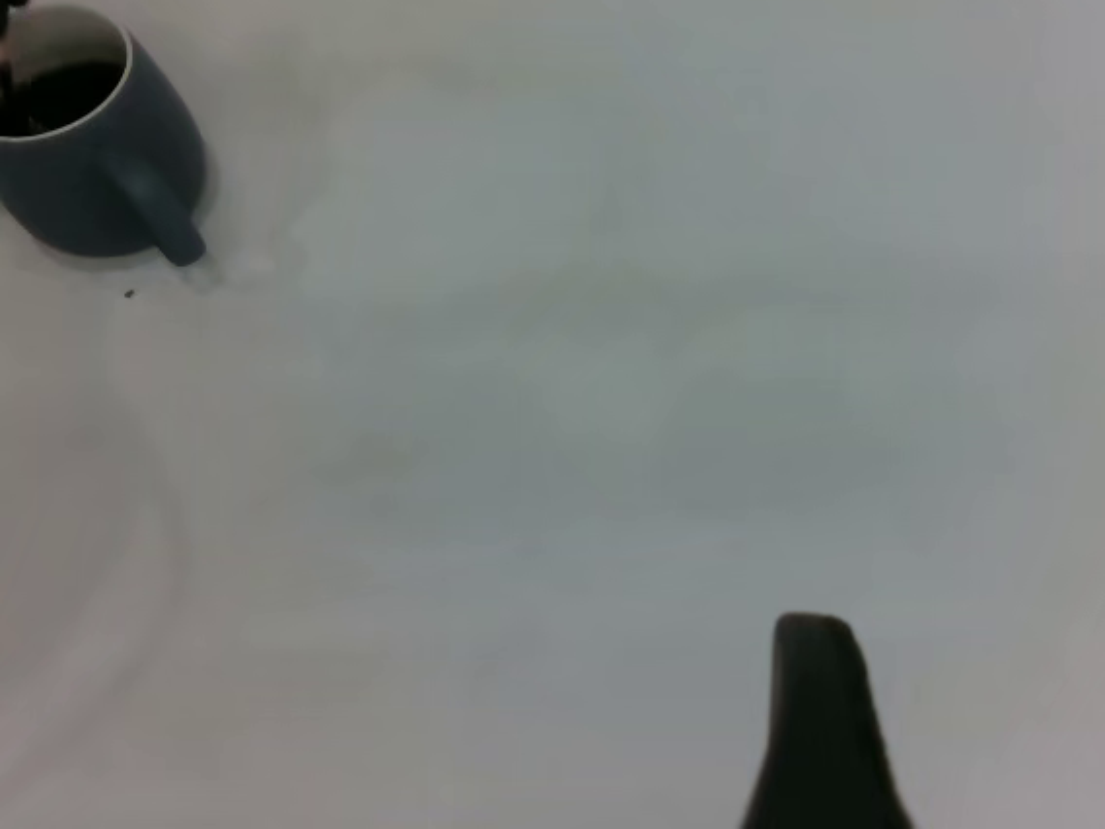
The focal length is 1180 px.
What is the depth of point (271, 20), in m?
0.633
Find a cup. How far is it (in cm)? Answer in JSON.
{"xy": [106, 185], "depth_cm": 51.1}
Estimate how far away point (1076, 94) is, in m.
0.613
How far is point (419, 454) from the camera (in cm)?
51.4
